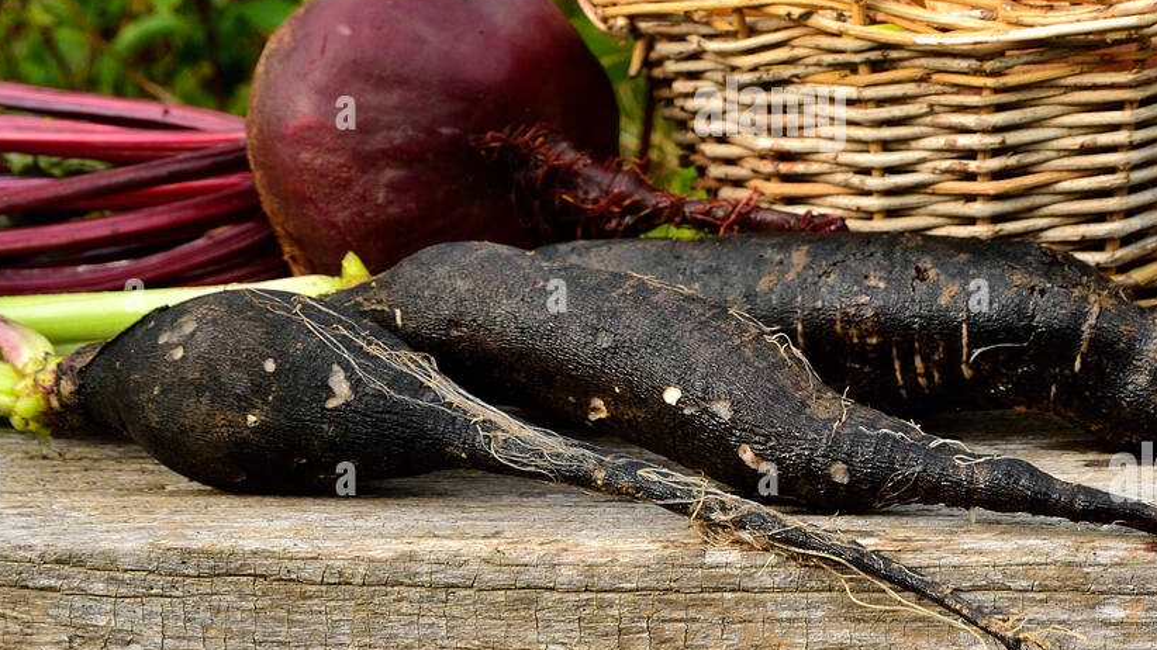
How far away does the wicker basket located at (x=1057, y=78) sit from the point where this was shot (cm)?
Answer:
62.9 cm.
